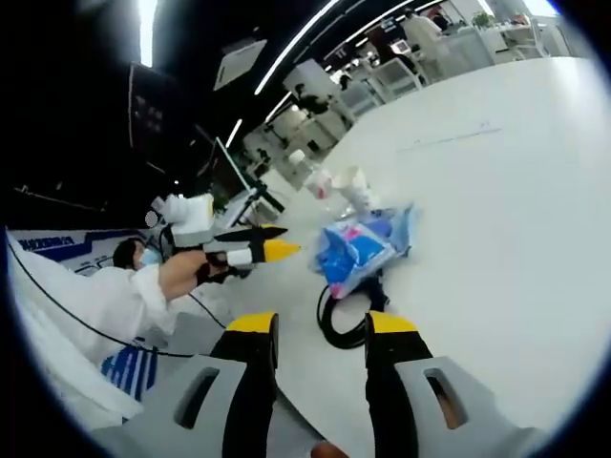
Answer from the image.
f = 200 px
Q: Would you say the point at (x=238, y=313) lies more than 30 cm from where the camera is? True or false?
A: true
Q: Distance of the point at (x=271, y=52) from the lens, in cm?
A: 318.6 cm
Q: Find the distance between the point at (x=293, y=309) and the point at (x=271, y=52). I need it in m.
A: 4.955 m
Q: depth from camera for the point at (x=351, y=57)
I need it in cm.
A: 252.1 cm
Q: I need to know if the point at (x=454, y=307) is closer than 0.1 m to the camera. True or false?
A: false
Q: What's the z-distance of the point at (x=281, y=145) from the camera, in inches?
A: 202.2 in
